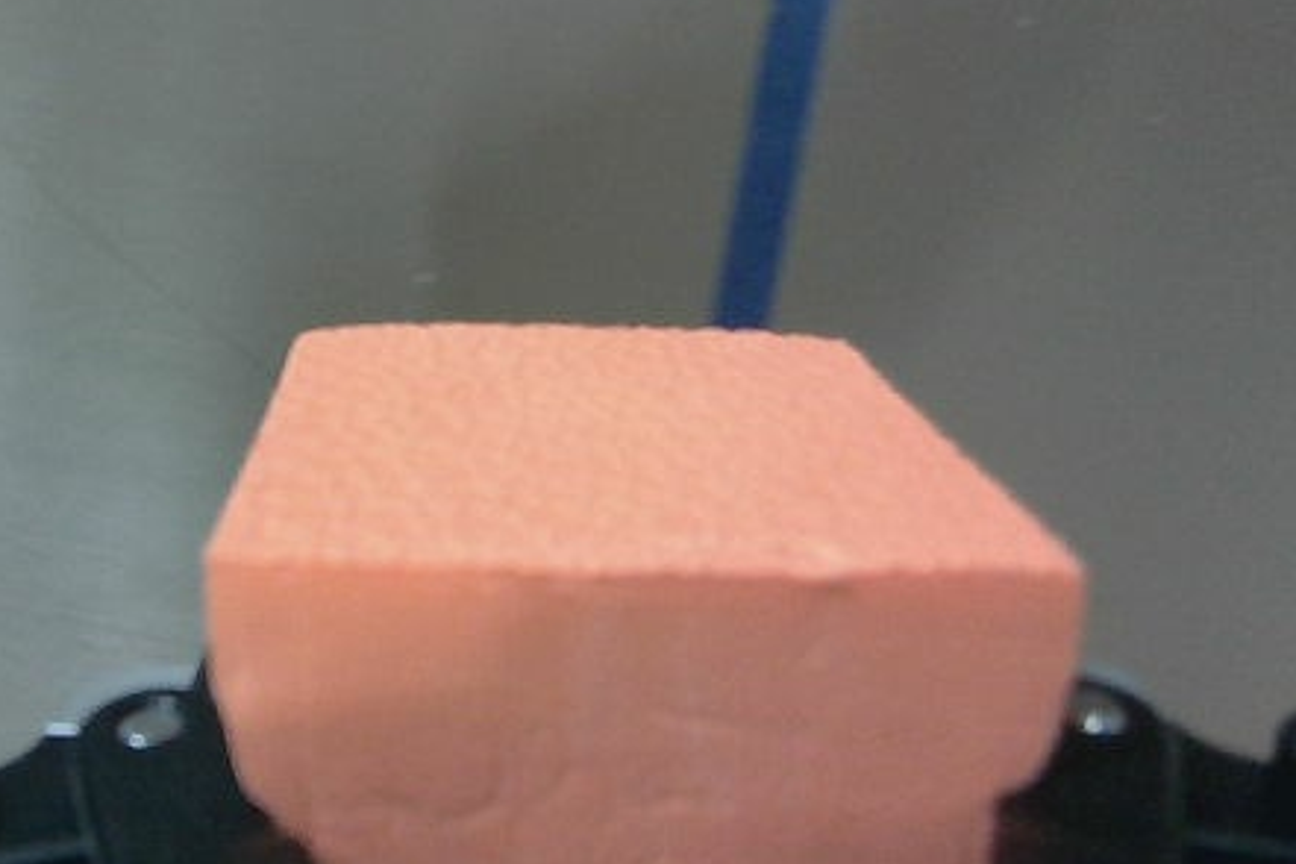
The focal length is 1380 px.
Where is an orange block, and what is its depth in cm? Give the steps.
Position in the image: (633, 642)
Edges: (210, 645), (1077, 645)
Size in the image = 1077 - 210 = 867 px
Real size ≈ 6.2 cm
Distance from the camera = focal length × real size / size in the image = 1380 × 6.2 / 867 = 9.9 cm
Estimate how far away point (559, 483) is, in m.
0.11
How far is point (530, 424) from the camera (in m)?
0.12
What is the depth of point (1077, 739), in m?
0.11
